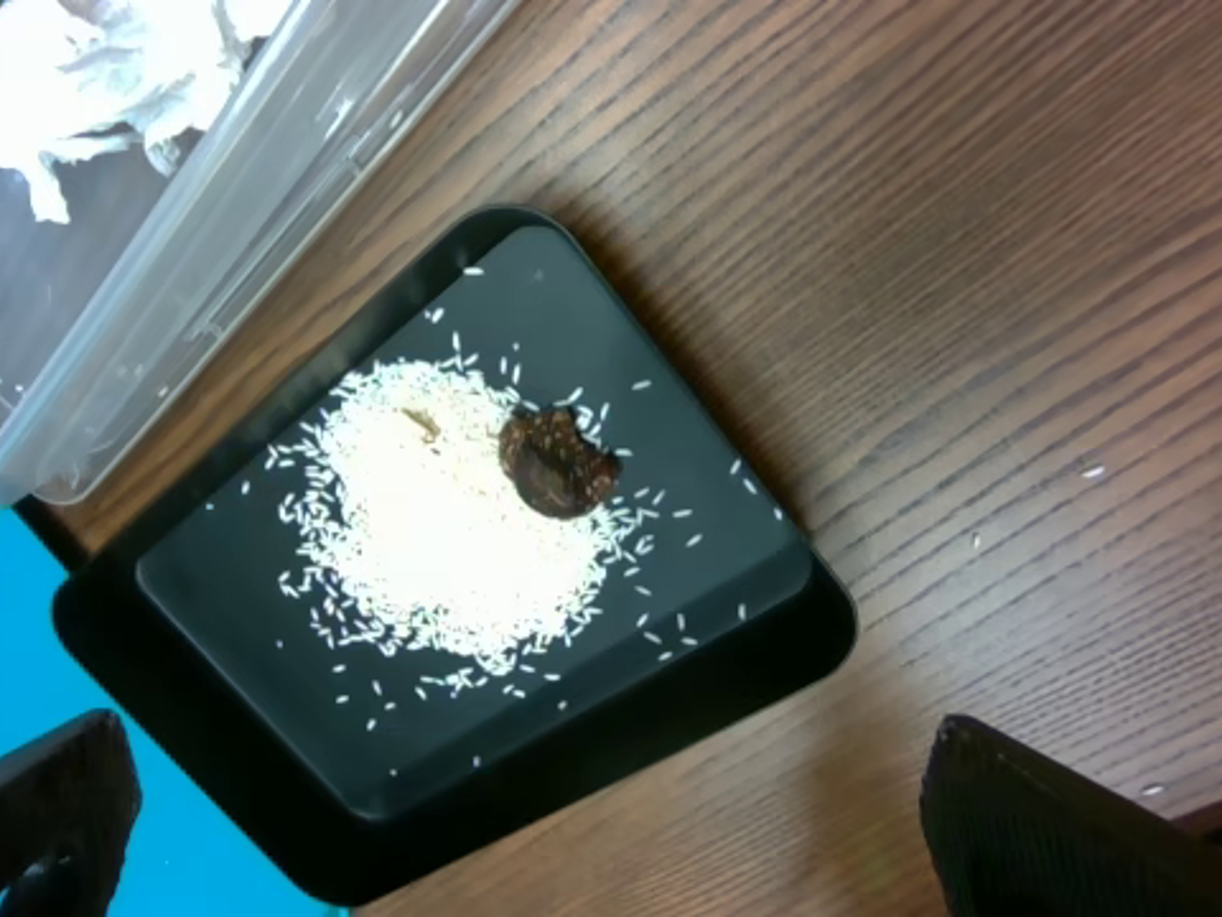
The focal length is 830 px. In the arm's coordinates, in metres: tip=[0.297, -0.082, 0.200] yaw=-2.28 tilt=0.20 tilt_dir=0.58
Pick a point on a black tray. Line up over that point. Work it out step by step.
Black tray: at (365, 803)
Spot straight below the gripper: (644, 344)
Gap right in the picture ≈ -0.118 m
Gap up in the picture ≈ -0.226 m
Picture right, in the arm's axes = (cos(yaw), sin(yaw)) = (cos(-2.28), sin(-2.28)) = (-0.651, -0.759)
Picture up, in the arm's axes = (-sin(yaw), cos(yaw)) = (0.759, -0.651)
Move = gap right × picture right + gap up × picture up = -0.118 × (-0.651, -0.759) + (-0.226) × (0.759, -0.651) = (-0.095, 0.237) m
Goal = tip + move = (0.297, -0.082) + (-0.095, 0.237) = (0.202, 0.155) m
Distance to move = √((-0.095)² + 0.237²) = 0.255 m
Lined up already (within 0.02 m)? 0.255 ≥ 0.02, so no
